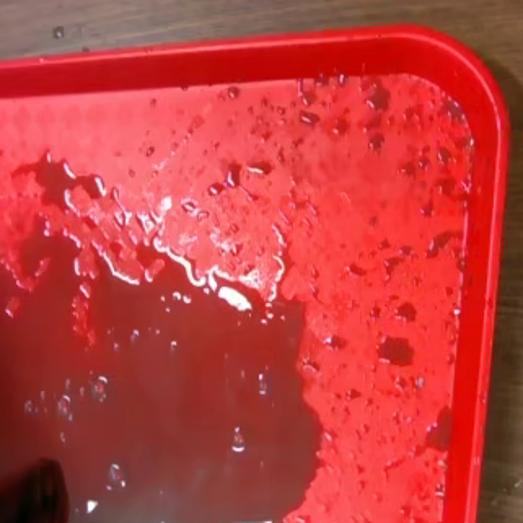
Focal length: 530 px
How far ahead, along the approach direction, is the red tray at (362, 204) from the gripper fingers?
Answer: 15.5 cm
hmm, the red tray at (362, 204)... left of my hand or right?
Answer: right
